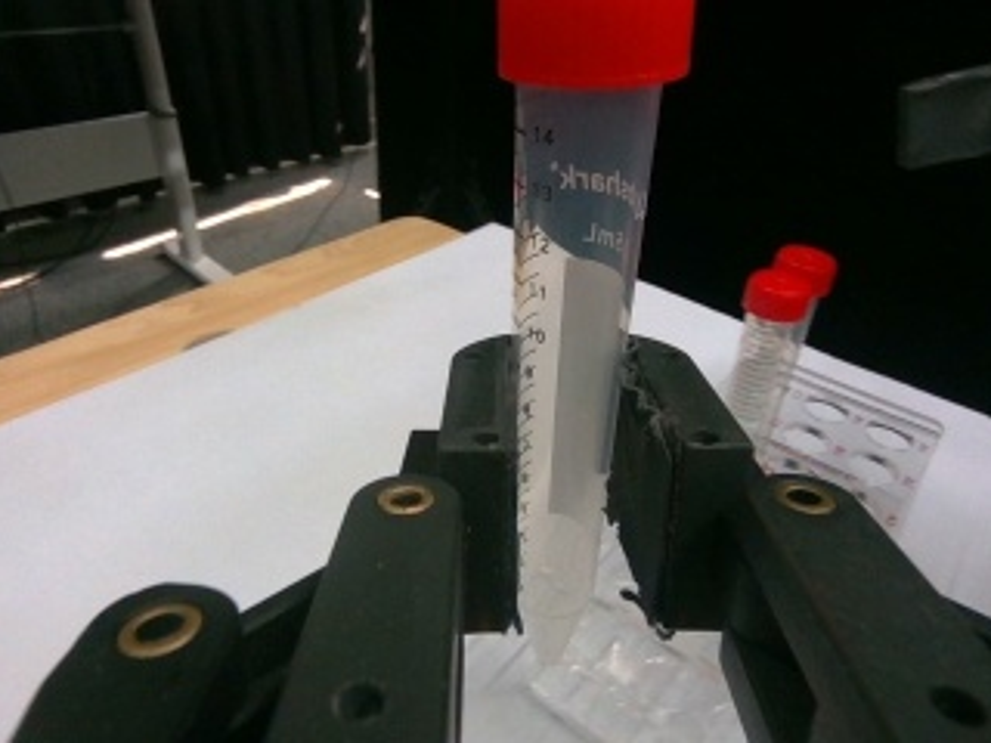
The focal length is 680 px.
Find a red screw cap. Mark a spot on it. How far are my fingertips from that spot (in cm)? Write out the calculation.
Where the fingertips would meet: at (559, 417), depth ≈ 11.4 cm
Red screw cap: at (778, 292), depth ≈ 22.3 cm
Forward = object depth - fingertip depth = 22.3 - 11.4 = 10.9 cm
Right of the fingertips ≈ 8.2 cm
Down from the fingertips ≈ -3.4 cm
Distance = sqrt(forward^2 + right^2 + down^2) = sqrt(10.9^2 + 8.2^2 + (-3.4)^2) = 14.1 cm
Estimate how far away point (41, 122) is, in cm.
167.8
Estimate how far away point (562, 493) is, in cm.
9.6
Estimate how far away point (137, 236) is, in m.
1.861
